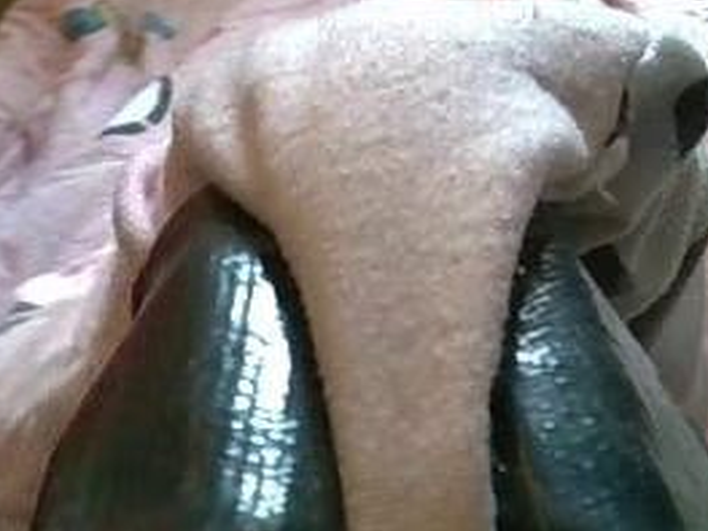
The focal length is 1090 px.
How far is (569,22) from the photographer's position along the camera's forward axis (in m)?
0.075

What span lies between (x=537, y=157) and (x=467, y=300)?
0.040 ft

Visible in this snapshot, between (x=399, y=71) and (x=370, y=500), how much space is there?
0.093ft

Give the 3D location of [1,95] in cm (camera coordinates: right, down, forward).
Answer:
(-30.4, -14.6, 90.7)

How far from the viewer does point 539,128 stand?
0.228 feet

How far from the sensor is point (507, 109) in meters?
0.069

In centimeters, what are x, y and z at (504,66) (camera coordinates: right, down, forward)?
(1.0, -1.3, 7.2)

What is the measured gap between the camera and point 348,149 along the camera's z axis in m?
0.067

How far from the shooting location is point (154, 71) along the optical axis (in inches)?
37.29

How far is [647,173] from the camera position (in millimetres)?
79

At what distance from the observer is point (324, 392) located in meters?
0.060

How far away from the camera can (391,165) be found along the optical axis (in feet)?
0.217

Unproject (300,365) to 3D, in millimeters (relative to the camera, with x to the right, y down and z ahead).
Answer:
(-3, 6, 61)

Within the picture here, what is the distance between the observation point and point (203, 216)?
0.072 meters
